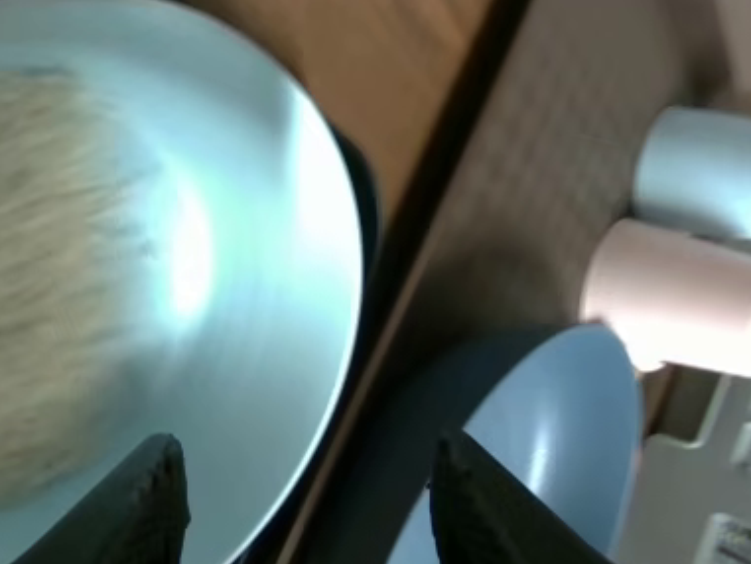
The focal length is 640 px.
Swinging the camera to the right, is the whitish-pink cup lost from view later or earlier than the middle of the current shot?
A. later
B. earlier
A.
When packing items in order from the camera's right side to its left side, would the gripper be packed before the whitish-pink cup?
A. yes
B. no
B.
